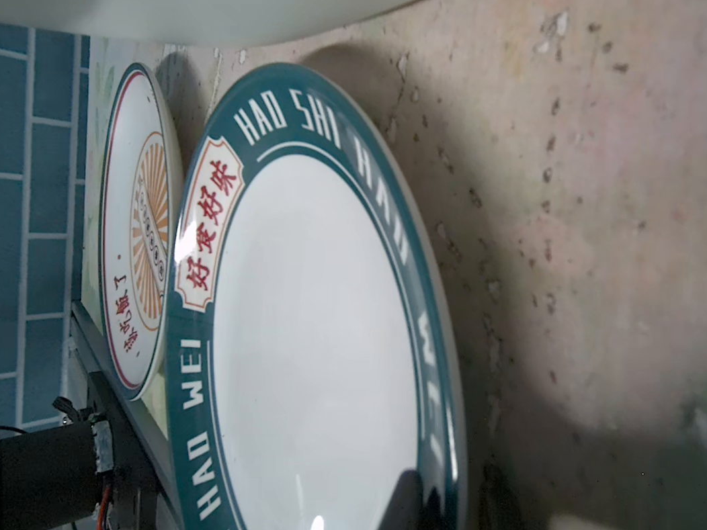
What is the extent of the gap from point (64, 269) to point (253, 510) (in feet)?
1.85

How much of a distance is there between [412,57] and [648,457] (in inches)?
3.78

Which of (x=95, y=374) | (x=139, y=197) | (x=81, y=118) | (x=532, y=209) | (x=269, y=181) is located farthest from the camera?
(x=81, y=118)

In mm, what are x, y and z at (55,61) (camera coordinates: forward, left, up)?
(598, 339, 226)

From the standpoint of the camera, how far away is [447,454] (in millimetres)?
80

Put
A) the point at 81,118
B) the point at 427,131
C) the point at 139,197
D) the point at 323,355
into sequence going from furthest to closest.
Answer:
1. the point at 81,118
2. the point at 139,197
3. the point at 323,355
4. the point at 427,131

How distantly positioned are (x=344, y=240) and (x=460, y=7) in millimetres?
62

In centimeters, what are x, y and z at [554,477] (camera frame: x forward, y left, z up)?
(8.3, -3.8, -3.8)

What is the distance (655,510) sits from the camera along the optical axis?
0.07 m

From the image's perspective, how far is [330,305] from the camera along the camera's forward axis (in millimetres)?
133

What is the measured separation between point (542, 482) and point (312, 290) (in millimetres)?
81

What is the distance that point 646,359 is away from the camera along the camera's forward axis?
0.07 metres

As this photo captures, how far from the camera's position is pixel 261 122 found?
6.06 inches

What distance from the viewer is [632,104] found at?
6.7cm

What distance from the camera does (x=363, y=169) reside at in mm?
105

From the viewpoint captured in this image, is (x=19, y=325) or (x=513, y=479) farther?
(x=19, y=325)

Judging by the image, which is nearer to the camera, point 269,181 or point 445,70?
point 445,70

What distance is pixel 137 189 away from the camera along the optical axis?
1.112 feet

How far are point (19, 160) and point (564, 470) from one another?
2.228 feet

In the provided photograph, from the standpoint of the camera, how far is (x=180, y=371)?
21.9cm

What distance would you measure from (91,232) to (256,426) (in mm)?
441

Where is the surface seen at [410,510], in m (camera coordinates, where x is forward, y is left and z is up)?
(0.083, -0.011, -0.040)

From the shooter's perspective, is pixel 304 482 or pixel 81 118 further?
pixel 81 118
